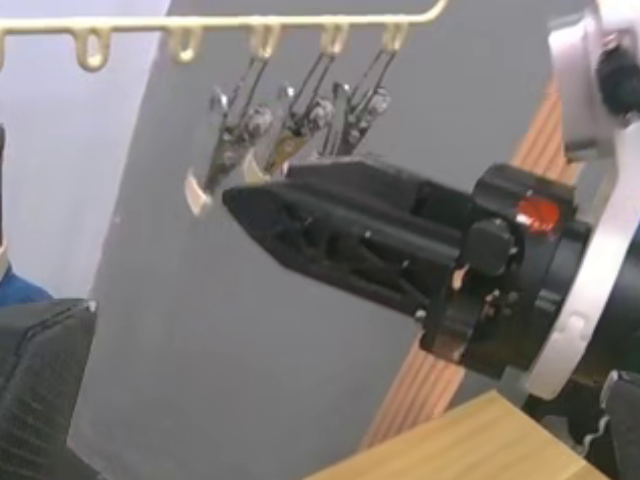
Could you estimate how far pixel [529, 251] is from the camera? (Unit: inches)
I'd estimate 9 inches.
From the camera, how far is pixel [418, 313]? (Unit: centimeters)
Estimated at 24 centimeters.
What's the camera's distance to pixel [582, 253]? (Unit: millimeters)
I'd say 238 millimeters.
